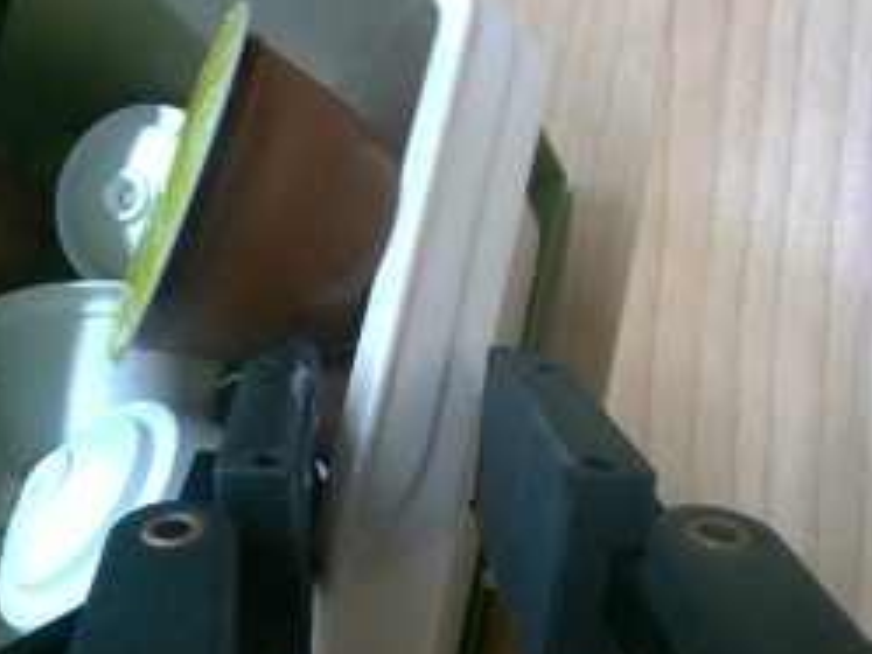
To grasp the brown pod at (271,274), the gripper must open about 0.026 meters.
Seen from the camera, the brown pod at (271,274) lies at a depth of 0.095 meters.
